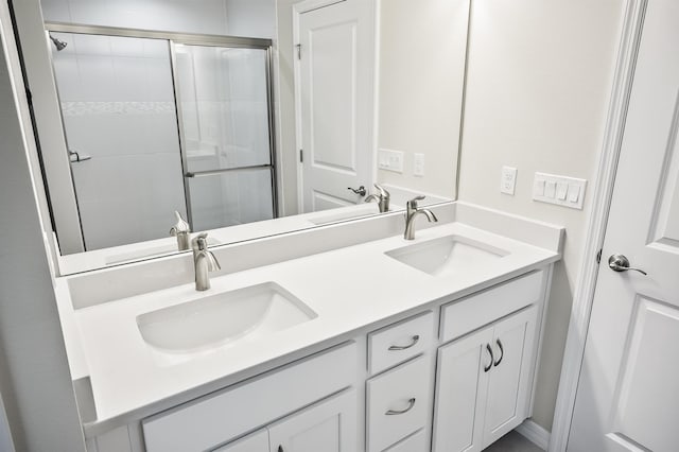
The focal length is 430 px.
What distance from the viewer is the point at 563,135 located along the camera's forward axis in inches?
65.6

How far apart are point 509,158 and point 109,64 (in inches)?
60.4

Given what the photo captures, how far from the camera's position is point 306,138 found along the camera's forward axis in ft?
5.22

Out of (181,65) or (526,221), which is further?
(526,221)

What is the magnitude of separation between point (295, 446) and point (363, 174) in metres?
1.10

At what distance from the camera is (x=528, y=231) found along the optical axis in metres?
1.85

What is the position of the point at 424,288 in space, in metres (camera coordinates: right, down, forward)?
(0.28, 0.21, 1.43)

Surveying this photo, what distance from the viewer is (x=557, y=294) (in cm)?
180

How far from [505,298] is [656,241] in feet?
1.73

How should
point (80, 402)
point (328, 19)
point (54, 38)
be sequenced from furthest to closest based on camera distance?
point (328, 19) > point (54, 38) > point (80, 402)

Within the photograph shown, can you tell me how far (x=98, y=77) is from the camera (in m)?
1.12

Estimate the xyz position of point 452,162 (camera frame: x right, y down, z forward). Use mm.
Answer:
(543, -303, 2078)

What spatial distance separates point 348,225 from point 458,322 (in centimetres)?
61

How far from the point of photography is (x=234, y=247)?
4.99 feet

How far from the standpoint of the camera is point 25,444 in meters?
0.74

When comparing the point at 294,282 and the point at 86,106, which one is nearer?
the point at 86,106

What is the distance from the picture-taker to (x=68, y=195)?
120cm

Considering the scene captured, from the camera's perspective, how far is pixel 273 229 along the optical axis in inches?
62.9

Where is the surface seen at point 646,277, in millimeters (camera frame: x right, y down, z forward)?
(1065, 178, 1500)

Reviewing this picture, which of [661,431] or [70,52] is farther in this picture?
[661,431]

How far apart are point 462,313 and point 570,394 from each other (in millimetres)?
733

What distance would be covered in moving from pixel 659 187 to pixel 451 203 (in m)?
0.87

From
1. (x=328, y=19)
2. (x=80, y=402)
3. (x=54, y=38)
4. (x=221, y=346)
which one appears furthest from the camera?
(x=328, y=19)
